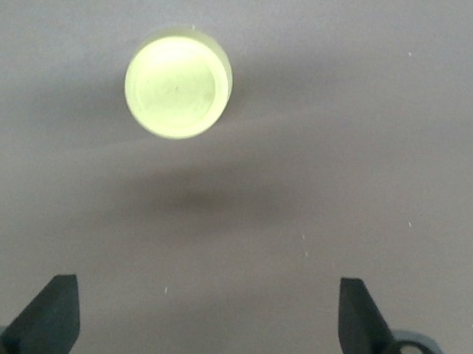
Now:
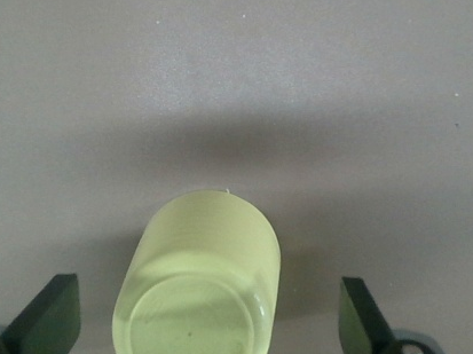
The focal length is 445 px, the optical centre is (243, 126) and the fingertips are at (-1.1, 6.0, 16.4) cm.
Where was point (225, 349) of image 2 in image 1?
[200, 97]
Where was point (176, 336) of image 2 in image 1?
[168, 89]
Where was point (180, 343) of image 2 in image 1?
[171, 94]
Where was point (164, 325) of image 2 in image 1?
[159, 83]
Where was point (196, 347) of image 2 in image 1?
[182, 97]
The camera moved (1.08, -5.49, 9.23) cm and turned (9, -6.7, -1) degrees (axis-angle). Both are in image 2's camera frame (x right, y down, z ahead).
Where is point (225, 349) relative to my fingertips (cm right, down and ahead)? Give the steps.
In image 1: (200, 97)
Lens distortion: small
With the camera's turn undone = (200, 97) rotated by (-9, 6.7, 1) degrees = (252, 167)
Parallax in y = 167 − 349 = -182 px
Pixels from centre = 167 − 126 = 41 px
Depth = (focal length × move down − pixels from centre × move ahead) ÷ parallax = (445 × (-5.49) − 41 × 9.23) ÷ (-182) = (-2443.05 − 378.43) ÷ (-182) = -2821.48 ÷ (-182) = 15.5 cm
Right of the camera = (x − centre x) × depth ÷ focal length = (225 − 243) × 15.5 ÷ 445 = -0.6 cm
Down from the camera = (y − centre y) × depth ÷ focal length = (349 − 126) × 15.5 ÷ 445 = 7.8 cm
Offset = (right, down, depth) − fingertips = (-0.6, 7.8, 15.5) − (-1.1, 6.0, 16.4) = (0.5, 1.8, -0.9) cm
Between the fingers? maybe
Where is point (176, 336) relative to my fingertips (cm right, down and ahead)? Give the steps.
In image 1: (168, 89)
Lens distortion: small
With the camera's turn undone = (168, 89) rotated by (-9, 6.7, 1) degrees = (221, 158)
Parallax in y = 158 − 336 = -178 px
Pixels from centre = 158 − 126 = 32 px
Depth = (focal length × move down − pixels from centre × move ahead) ÷ parallax = (445 × (-5.49) − 32 × 9.23) ÷ (-178) = (-2443.05 − 295.36) ÷ (-178) = -2738.41 ÷ (-178) = 15.4 cm
Right of the camera = (x − centre x) × depth ÷ focal length = (176 − 243) × 15.4 ÷ 445 = -2.3 cm
Down from the camera = (y − centre y) × depth ÷ focal length = (336 − 126) × 15.4 ÷ 445 = 7.3 cm
Offset = (right, down, depth) − fingertips = (-2.3, 7.3, 15.4) − (-1.1, 6.0, 16.4) = (-1.2, 1.3, -1.0) cm
Between the fingers? maybe
